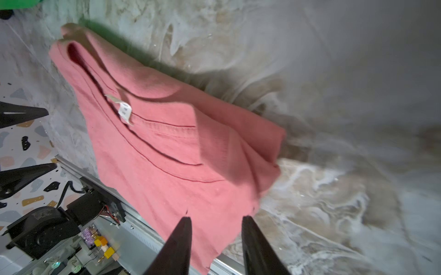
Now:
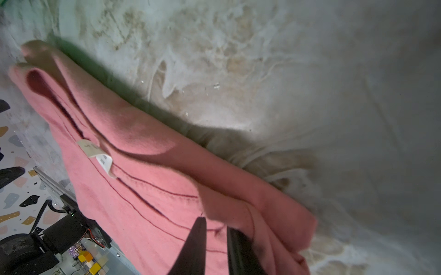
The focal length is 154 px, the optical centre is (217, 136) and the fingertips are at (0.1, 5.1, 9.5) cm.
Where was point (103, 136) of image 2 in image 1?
[125, 89]
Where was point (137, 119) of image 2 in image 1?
[151, 73]
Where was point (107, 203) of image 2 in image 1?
[124, 162]
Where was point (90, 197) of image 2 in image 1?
[109, 163]
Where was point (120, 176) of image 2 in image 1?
[137, 126]
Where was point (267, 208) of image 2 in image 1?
[247, 129]
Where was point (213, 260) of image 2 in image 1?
[211, 190]
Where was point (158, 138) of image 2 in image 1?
[167, 84]
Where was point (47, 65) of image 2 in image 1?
[81, 40]
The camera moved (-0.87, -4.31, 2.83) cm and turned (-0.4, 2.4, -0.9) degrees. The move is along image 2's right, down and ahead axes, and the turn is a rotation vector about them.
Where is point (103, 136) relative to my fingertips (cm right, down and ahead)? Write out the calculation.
Match in image 1: (125, 89)
Lens distortion: small
With the camera's turn undone = (125, 89) rotated by (0.4, -2.4, 0.9) degrees = (117, 85)
Shift in y = 85 − 136 = -51 px
Pixels from centre = 85 − 136 = -51 px
Depth = (focal length × move down − pixels from centre × move ahead) ÷ shift = (154 × (-4.31) − (-51) × 2.83) ÷ (-51) = (-663.74 − (-144.33)) ÷ (-51) = -519.41 ÷ (-51) = 10.2 cm
Right of the camera = (x − centre x) × depth ÷ focal length = (103 − 217) × 10.2 ÷ 154 = -7.6 cm
Down from the camera = (y − centre y) × depth ÷ focal length = (136 − 136) × 10.2 ÷ 154 = 0.0 cm
From the fingertips = (right, down, depth) − fingertips = (-7.6, 0.0, 10.2) − (0.1, 5.1, 9.5) = (-7.7, -5.1, 0.7) cm
Would closing now pinch that exact spot? no
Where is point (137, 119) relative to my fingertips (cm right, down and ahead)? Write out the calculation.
Match in image 1: (151, 73)
Lens distortion: small, but non-square pixels can throw off triangulation
Depth by eye ≈ 10.5 cm
Right of the camera = (x − centre x) × depth ÷ focal length = (137 − 217) × 10.5 ÷ 154 = -5.5 cm
Down from the camera = (y − centre y) × depth ÷ focal length = (119 − 136) × 10.5 ÷ 154 = -1.2 cm
From the fingertips = (right, down, depth) − fingertips = (-5.5, -1.2, 10.5) − (0.1, 5.1, 9.5) = (-5.6, -6.3, 1.0) cm
Would closing now pinch that exact spot? no
